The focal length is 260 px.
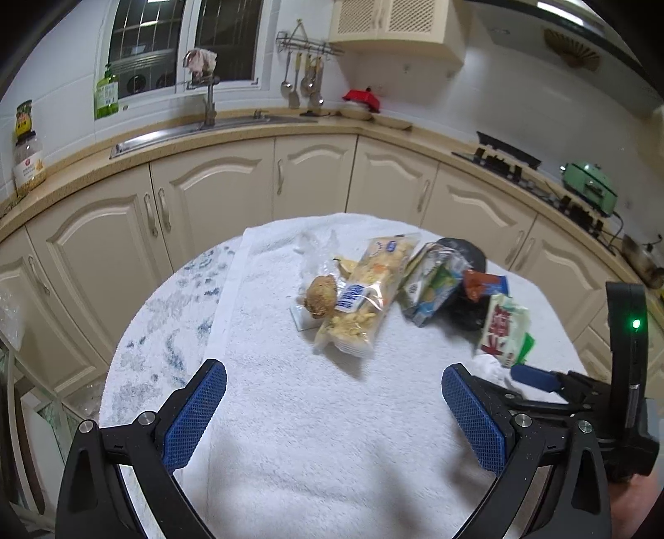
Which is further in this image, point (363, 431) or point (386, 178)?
point (386, 178)

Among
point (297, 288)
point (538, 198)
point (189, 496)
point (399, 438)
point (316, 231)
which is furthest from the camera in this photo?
point (538, 198)

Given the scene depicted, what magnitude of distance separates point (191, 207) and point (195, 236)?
0.373ft

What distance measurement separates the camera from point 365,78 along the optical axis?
4.574ft

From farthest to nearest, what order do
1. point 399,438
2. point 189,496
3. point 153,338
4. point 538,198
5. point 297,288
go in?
1. point 538,198
2. point 297,288
3. point 153,338
4. point 399,438
5. point 189,496

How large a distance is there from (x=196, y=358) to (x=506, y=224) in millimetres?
1000

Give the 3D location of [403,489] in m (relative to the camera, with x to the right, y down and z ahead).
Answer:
(0.061, 0.174, 0.179)

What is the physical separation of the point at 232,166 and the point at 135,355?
756mm

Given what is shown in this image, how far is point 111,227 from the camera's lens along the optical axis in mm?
586

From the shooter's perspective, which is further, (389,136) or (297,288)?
(389,136)

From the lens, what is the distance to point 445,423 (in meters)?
0.230

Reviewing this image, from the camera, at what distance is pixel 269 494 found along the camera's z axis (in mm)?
165

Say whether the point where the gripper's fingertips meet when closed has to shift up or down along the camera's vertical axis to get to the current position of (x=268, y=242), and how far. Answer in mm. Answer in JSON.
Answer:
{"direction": "up", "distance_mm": 111}

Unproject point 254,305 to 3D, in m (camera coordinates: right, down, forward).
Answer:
(-0.097, 0.019, 0.316)

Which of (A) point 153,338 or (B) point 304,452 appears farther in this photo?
(A) point 153,338

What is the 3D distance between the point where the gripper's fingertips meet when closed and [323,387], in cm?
13.4

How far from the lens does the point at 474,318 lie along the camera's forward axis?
28.0cm

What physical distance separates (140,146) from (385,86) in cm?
150.3

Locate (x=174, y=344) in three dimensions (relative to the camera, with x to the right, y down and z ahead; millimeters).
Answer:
(-180, 61, 258)

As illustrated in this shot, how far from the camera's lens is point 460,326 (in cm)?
31.7

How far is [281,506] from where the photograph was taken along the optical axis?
0.159 metres

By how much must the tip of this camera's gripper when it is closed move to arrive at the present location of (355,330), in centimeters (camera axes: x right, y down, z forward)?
(2.1, 0.3, 12.0)

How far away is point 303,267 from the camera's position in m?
0.375

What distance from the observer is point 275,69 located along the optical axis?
1.093 meters

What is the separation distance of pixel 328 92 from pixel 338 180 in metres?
0.830

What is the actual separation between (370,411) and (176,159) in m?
0.831

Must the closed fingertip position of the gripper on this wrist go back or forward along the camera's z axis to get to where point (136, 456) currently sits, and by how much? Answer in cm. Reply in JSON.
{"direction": "back", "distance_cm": 8.2}
